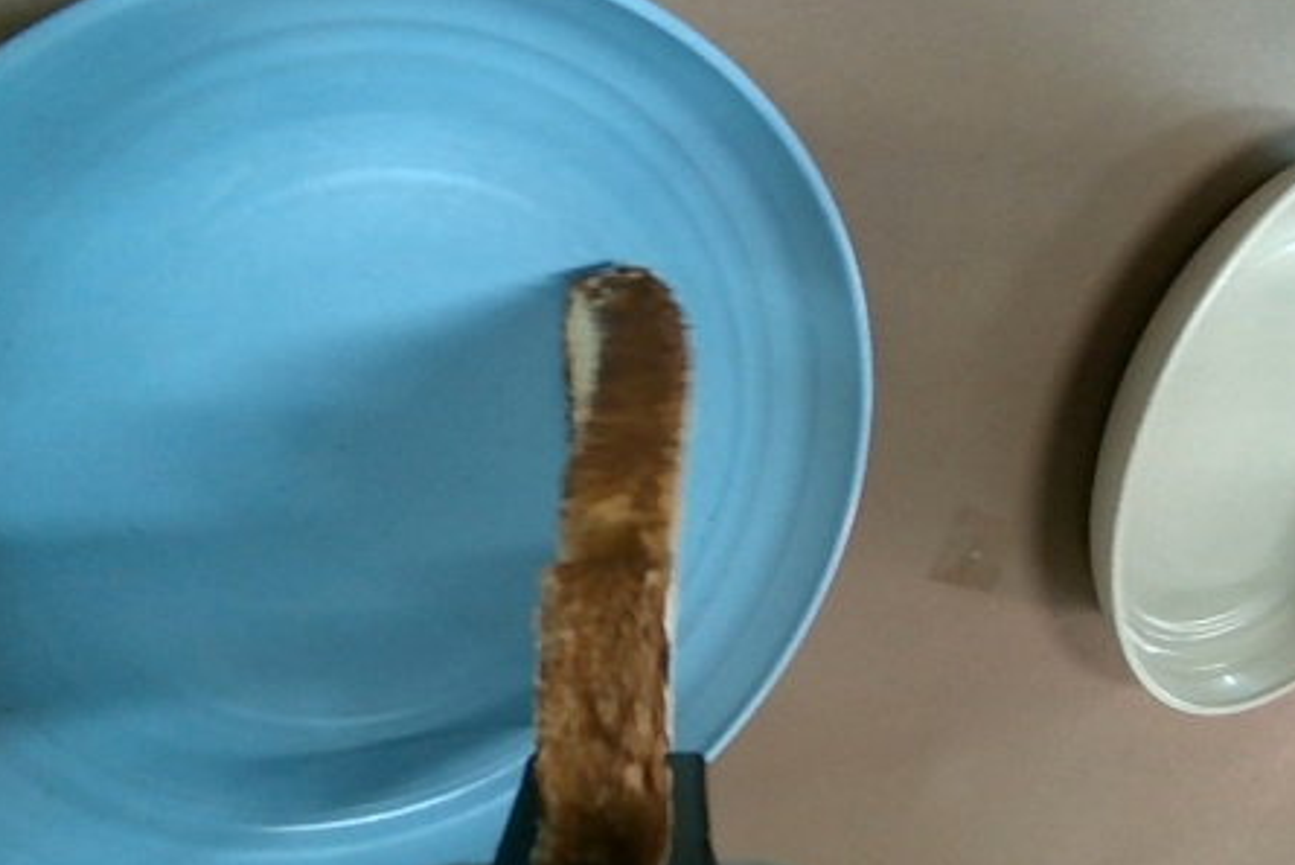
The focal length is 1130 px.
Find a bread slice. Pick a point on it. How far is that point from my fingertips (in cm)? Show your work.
Where the fingertips would meet: pixel (619, 820), depth ~ 16.4 cm
Bread slice: pixel (606, 601), depth ~ 12.4 cm
Forward = object depth - fingertip depth = 12.4 - 16.4 = -4.0 cm
Right of the fingertips ~ 0.1 cm
Down from the fingertips ~ -4.0 cm
Total distance = sqrt(forward**2 + right**2 + down**2) = sqrt((-4.0)**2 + 0.1**2 + (-4.0)**2) = 5.7 cm
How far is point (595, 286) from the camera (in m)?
0.191
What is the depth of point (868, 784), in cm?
34.7
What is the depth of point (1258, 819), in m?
0.495
